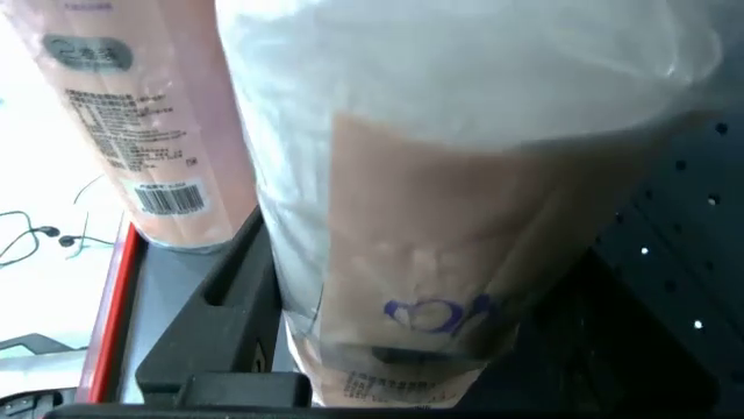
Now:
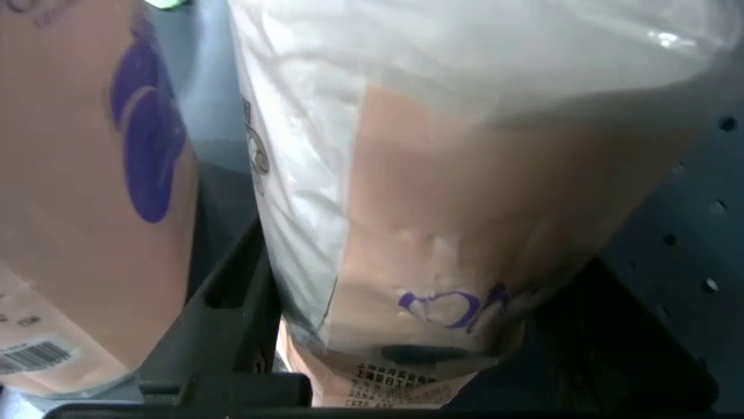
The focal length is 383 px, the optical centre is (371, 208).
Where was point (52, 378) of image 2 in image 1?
[190, 226]
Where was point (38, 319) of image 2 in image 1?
[196, 162]
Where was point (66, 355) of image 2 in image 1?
[202, 204]
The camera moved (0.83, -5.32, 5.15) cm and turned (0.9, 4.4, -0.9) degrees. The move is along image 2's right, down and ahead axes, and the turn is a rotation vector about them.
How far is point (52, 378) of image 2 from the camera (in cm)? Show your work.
In image 1: (190, 226)
Lens distortion: small
With the camera's turn undone = (190, 226) rotated by (-0.9, -4.4, 0.9) degrees = (152, 230)
Disparity in y = 230 − 378 = -148 px
Pixels from centre = 230 − 208 = 22 px
Depth = (focal length × move down − pixels from centre × move ahead) / disparity = (383 × (-5.32) − 22 × 5.15) / (-148) = (-2037.56 − 113.3) / (-148) = -2150.86 / (-148) = 14.5 cm
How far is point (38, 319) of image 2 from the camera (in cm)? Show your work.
In image 1: (196, 162)
Lens distortion: small
With the camera's turn undone = (196, 162) rotated by (-0.9, -4.4, 0.9) degrees = (160, 163)
Disparity in y = 163 − 319 = -156 px
Pixels from centre = 163 − 208 = -45 px
Depth = (focal length × move down − pixels from centre × move ahead) / disparity = (383 × (-5.32) − (-45) × 5.15) / (-156) = (-2037.56 − (-231.75)) / (-156) = -1805.81 / (-156) = 11.6 cm
